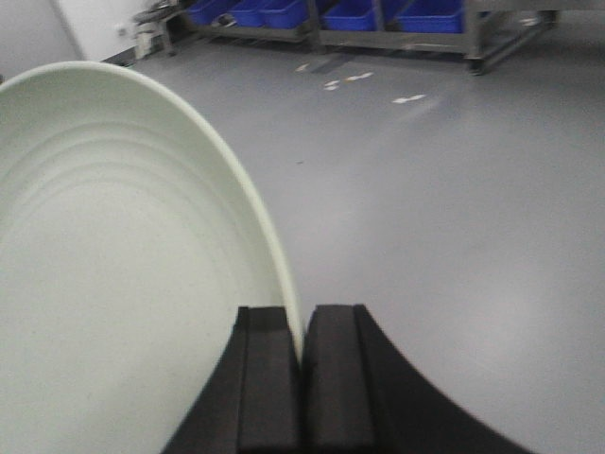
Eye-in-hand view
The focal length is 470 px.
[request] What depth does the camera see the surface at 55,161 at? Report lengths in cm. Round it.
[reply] 19 cm
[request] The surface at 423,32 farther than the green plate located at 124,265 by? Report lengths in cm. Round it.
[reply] 245 cm
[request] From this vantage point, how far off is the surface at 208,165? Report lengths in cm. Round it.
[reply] 15 cm
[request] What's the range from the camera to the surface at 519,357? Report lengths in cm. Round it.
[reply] 115 cm
